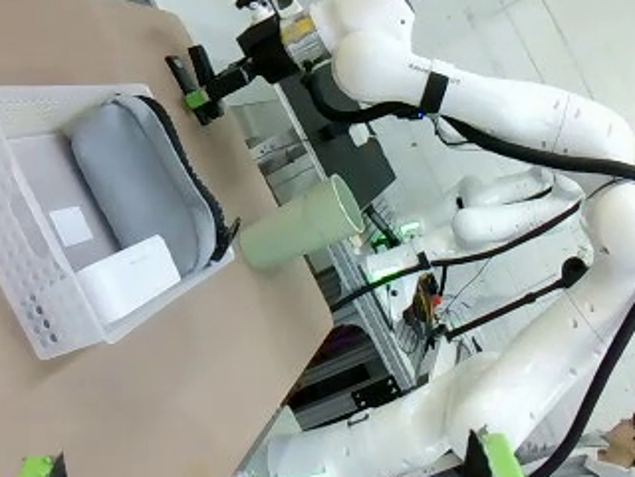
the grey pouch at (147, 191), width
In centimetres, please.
9.9
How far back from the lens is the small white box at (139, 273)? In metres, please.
0.595
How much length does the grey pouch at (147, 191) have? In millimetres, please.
186
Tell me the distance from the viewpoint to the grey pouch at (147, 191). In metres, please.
0.701
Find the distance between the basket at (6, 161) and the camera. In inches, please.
20.1
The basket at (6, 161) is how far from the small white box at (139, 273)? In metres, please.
0.150
